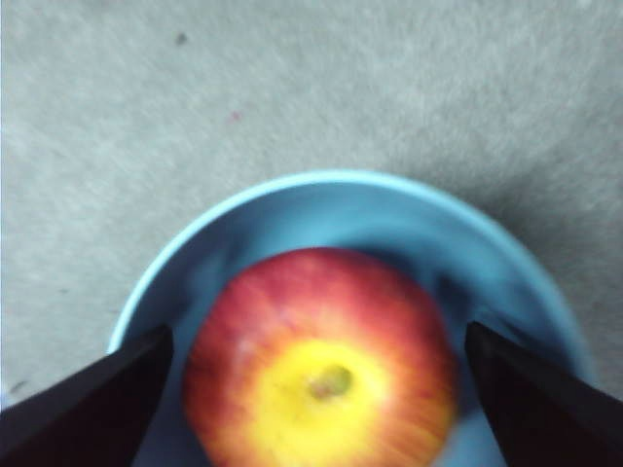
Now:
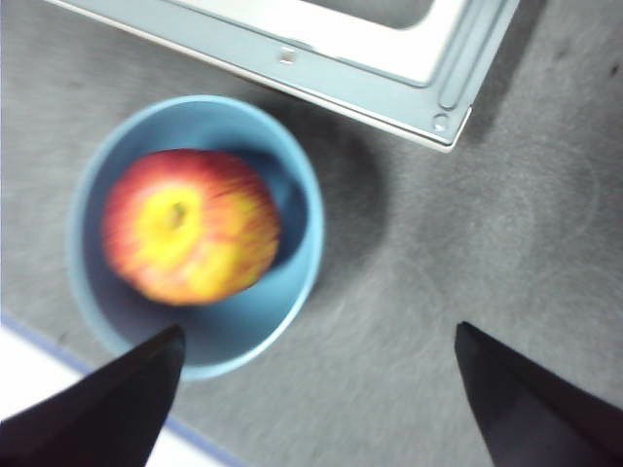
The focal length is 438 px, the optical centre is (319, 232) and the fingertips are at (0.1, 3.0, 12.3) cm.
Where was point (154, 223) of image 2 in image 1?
[295, 382]
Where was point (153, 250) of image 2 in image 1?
[274, 431]
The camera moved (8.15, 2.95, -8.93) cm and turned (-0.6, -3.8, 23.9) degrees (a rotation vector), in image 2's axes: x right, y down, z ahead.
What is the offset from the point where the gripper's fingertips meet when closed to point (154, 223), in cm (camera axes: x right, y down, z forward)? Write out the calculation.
Match in image 1: (295, 382)
Lens distortion: small
Corrected for the turn = (295, 382) rotated by (0.6, 3.8, -23.9) degrees = (385, 368)
Disparity in x = 385 - 154 = 231 px
Pixels from centre = 385 - 319 = 66 px
Depth = (focal length * move right - pixels from centre * move ahead) / disparity = (438 * 8.15 - 66 * (-8.93)) / 231 = (3569.7 - (-589.38)) / 231 = 4159.08 / 231 = 18.0 cm
Right of the camera = (x - centre x) * depth / focal length = (154 - 319) * 18.0 / 438 = -6.8 cm
Down from the camera = (y - centre y) * depth / focal length = (223 - 232) * 18.0 / 438 = -0.4 cm
Offset = (right, down, depth) - fingertips = (-6.8, -0.4, 18.0) - (0.1, 3.0, 12.3) = (-6.9, -3.4, 5.7) cm
Between the fingers? no
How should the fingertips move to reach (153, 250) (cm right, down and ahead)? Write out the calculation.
Match in image 1: (274, 431)
Lens distortion: small
Corrected for the turn = (274, 431) rotated by (0.6, 3.8, -23.9) degrees = (386, 421)
Disparity in x = 386 - 153 = 233 px
Pixels from centre = 386 - 319 = 67 px
Depth = (focal length * move right - pixels from centre * move ahead) / disparity = (438 * 8.15 - 67 * (-8.93)) / 233 = (3569.7 - (-598.31)) / 233 = 4168.01 / 233 = 17.9 cm
Right of the camera = (x - centre x) * depth / focal length = (153 - 319) * 17.9 / 438 = -6.8 cm
Down from the camera = (y - centre y) * depth / focal length = (250 - 232) * 17.9 / 438 = 0.7 cm
Offset = (right, down, depth) - fingertips = (-6.8, 0.7, 17.9) - (0.1, 3.0, 12.3) = (-6.9, -2.3, 5.6) cm
Between the fingers? no
